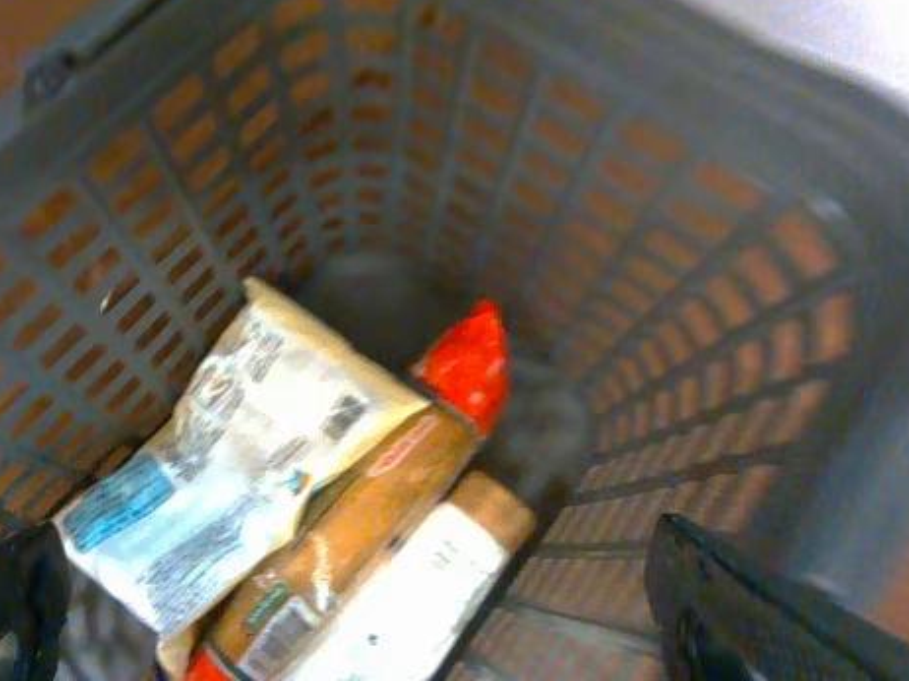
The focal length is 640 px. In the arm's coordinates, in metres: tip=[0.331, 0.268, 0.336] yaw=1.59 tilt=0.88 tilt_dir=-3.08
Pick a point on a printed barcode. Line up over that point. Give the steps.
Printed barcode: at (349, 408)
Where the gripper would land: (379, 597)
Offset right in the picture ≈ -0.016 m
Offset up in the picture ≈ 0.095 m
Picture right, in the arm's axes = (cos(yaw), sin(yaw)) = (cos(1.59), sin(1.59)) = (-0.019, 1.000)
Picture up, in the arm's axes = (-sin(yaw), cos(yaw)) = (-1.000, -0.019)
Move = offset right × picture right + offset up × picture up = -0.016 × (-0.019, 1.000) + 0.095 × (-1.000, -0.019) = (-0.095, -0.018) m
Goal = tip + move = (0.331, 0.268) + (-0.095, -0.018) = (0.236, 0.250) m
Distance to move = √((-0.095)² + (-0.018)²) = 0.097 m
Already lined up (within 0.02 m)? 0.097 ≥ 0.02, so no
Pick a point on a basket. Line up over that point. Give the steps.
Basket: at (514, 130)
Where the gripper would land: (379, 597)
Offset right in the picture ≈ 0.065 m
Offset up in the picture ≈ 0.199 m
Picture right, in the arm's axes = (cos(yaw), sin(yaw)) = (cos(1.59), sin(1.59)) = (-0.019, 1.000)
Picture up, in the arm's axes = (-sin(yaw), cos(yaw)) = (-1.000, -0.019)
Move = offset right × picture right + offset up × picture up = 0.065 × (-0.019, 1.000) + 0.199 × (-1.000, -0.019) = (-0.200, 0.061) m
Goal = tip + move = (0.331, 0.268) + (-0.200, 0.061) = (0.131, 0.329) m
Distance to move = √((-0.200)² + 0.061²) = 0.209 m
Already lined up (within 0.02 m)? 0.209 ≥ 0.02, so no
